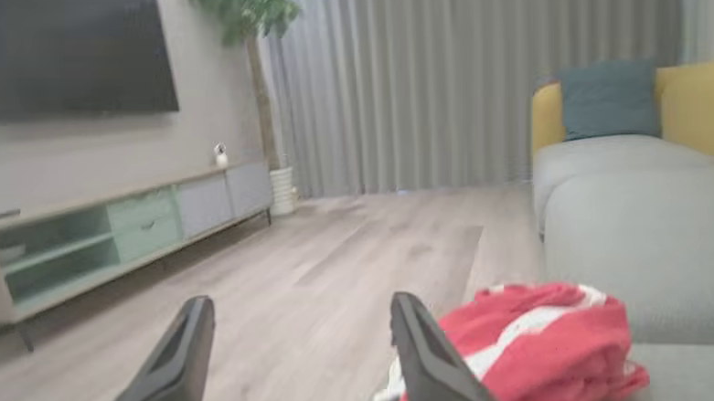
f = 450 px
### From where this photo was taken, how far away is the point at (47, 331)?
1.700 m

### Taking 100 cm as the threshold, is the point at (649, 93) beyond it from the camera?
yes

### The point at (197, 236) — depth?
2.505 m

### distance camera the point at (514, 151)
3.789 m

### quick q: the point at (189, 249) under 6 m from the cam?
yes

